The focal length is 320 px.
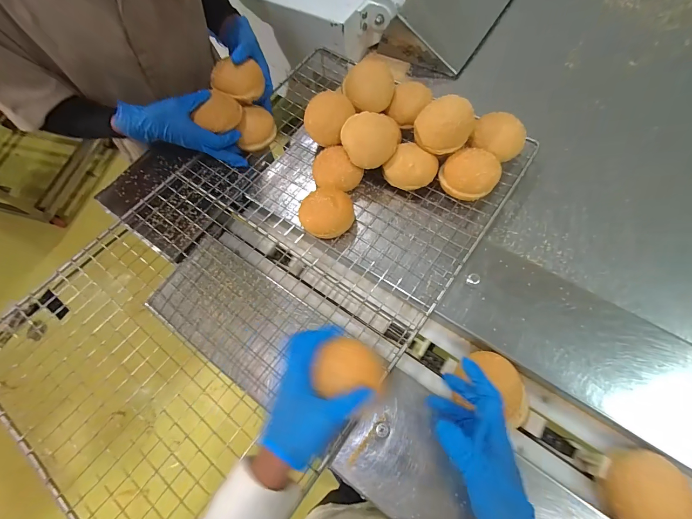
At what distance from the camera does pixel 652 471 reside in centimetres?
39.8

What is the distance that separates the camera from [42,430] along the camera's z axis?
1.459ft

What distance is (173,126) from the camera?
546 millimetres

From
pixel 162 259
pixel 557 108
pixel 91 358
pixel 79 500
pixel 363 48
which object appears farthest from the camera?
pixel 363 48

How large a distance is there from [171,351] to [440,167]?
1.753 feet

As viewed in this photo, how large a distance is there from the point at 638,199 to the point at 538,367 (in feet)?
1.215

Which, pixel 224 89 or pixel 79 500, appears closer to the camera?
pixel 79 500

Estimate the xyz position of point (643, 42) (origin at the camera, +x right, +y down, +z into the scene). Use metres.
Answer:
(0.676, -0.492, 0.737)

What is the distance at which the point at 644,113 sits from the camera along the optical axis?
24.94 inches

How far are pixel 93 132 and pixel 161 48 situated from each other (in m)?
0.191

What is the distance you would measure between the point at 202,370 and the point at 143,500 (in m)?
0.159

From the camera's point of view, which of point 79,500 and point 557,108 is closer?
point 79,500

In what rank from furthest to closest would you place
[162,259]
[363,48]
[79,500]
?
[363,48] > [162,259] > [79,500]

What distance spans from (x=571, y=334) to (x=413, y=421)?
0.256m

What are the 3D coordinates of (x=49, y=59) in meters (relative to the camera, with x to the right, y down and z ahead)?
(-0.455, -0.308, 0.498)

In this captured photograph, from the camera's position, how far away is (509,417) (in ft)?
1.452

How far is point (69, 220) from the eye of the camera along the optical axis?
1814 mm

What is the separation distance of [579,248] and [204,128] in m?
0.680

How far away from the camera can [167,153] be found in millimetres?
659

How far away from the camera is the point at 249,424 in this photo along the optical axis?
43.4 centimetres

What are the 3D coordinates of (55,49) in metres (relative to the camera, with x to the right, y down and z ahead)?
(-0.435, -0.315, 0.486)

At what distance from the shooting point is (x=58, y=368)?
0.488 metres
